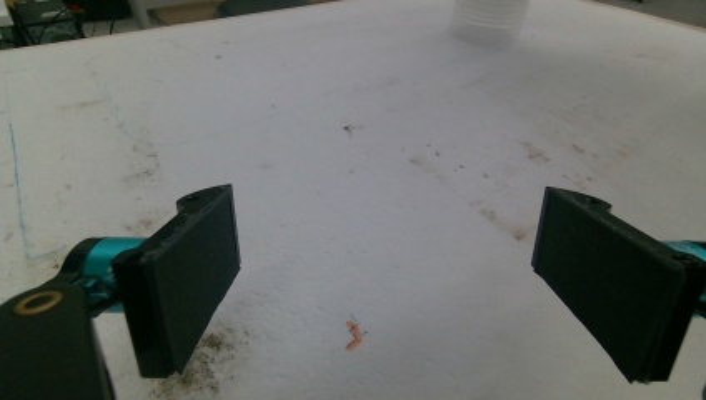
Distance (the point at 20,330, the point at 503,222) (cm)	18
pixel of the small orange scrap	355,334
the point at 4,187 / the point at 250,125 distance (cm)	13
